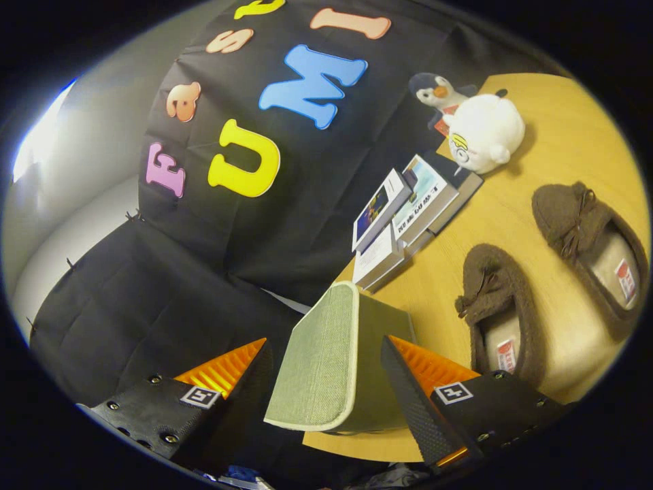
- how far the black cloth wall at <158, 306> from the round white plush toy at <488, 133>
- 124.6cm
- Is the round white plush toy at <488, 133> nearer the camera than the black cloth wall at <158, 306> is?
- Yes
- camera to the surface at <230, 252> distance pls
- 108.0cm
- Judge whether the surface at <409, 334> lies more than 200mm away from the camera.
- Yes
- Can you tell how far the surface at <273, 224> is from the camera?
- 95.0cm
